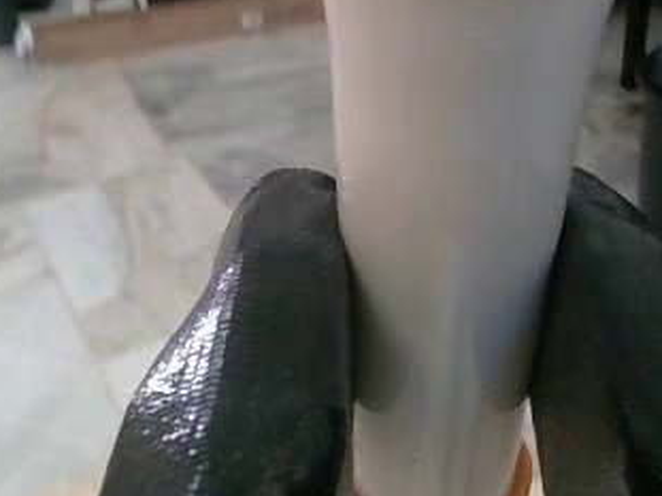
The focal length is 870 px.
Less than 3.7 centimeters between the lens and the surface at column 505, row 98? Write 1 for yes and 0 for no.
0

